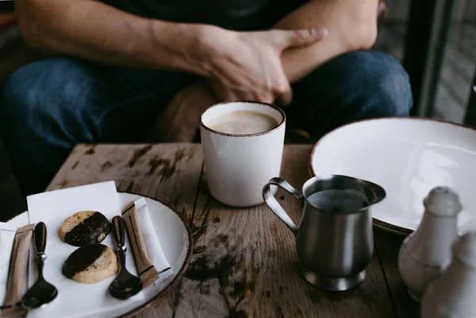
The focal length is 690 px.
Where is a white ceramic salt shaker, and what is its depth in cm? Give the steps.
Location: (430, 242)
Endpoints: (410, 295), (450, 188)
Apparent size = √((450 − 410)² + (295 − 188)²) = 114 px
Real size ≈ 8.8 cm
Distance = focal length × real size / apparent size = 690 × 8.8 / 114 = 53.3 cm
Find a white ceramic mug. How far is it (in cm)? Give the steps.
Location: (241, 155)
Endpoints: (233, 206), (250, 102)
Apparent size = √((250 − 233)² + (206 − 102)²) = 105 px
Real size ≈ 10.5 cm
Distance = focal length × real size / apparent size = 690 × 10.5 / 105 = 69.0 cm
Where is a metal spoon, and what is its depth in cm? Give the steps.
Location: (41, 285)
Endpoints: (38, 307), (42, 222)
Apparent size = √((42 − 38)² + (307 − 222)²) = 85 px
Real size ≈ 7.3 cm
Distance = focal length × real size / apparent size = 690 × 7.3 / 85 = 59.3 cm
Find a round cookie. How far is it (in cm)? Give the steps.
Location: (90, 264)
Endpoints: (63, 269), (117, 259)
Apparent size = √((117 − 63)² + (269 − 259)²) = 55 px
Real size ≈ 4.8 cm
Distance = focal length × real size / apparent size = 690 × 4.8 / 55 = 60.2 cm
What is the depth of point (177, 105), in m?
0.985
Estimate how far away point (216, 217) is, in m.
0.692
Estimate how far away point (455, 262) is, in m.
0.501
